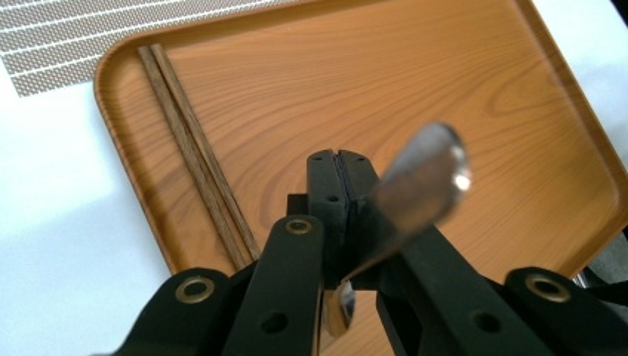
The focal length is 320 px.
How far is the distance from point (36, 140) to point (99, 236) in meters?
0.06

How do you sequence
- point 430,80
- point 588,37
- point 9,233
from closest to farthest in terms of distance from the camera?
point 9,233 → point 430,80 → point 588,37

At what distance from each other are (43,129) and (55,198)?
0.120ft

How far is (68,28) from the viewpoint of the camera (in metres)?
0.18

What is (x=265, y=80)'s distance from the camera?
0.682ft

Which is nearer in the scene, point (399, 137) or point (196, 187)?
point (196, 187)

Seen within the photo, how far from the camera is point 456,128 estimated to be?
25.1cm

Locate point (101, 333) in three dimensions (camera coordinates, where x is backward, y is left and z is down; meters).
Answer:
(-0.156, 0.104, 0.076)

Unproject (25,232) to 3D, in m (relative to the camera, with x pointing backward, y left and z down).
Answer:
(-0.154, 0.139, 0.026)

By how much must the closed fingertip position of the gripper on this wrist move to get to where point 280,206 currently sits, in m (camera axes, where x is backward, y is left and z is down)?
(-0.081, 0.030, 0.015)

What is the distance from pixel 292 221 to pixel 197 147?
12.5 centimetres

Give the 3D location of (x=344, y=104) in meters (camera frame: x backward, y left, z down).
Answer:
(-0.221, -0.021, -0.050)

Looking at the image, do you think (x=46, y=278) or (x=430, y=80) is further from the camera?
(x=430, y=80)

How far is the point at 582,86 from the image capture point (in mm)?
327

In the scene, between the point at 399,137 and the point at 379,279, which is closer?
the point at 379,279

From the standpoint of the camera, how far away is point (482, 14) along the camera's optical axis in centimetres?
29.4

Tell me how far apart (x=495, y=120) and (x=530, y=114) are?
0.05m

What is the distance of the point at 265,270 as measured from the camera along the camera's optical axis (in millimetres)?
62

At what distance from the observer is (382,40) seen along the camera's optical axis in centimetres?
24.4

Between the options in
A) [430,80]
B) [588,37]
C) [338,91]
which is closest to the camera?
[338,91]

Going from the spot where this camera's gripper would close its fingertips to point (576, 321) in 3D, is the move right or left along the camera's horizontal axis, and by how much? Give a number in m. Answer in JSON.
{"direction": "right", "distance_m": 0.034}

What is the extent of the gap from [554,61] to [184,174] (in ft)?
1.15

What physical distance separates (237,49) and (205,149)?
71 mm

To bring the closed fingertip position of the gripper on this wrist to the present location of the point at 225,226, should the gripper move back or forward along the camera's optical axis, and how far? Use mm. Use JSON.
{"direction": "forward", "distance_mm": 62}

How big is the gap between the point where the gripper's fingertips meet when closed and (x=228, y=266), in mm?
97

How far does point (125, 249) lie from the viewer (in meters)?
0.17

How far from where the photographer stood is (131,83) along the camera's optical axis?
7.11 inches
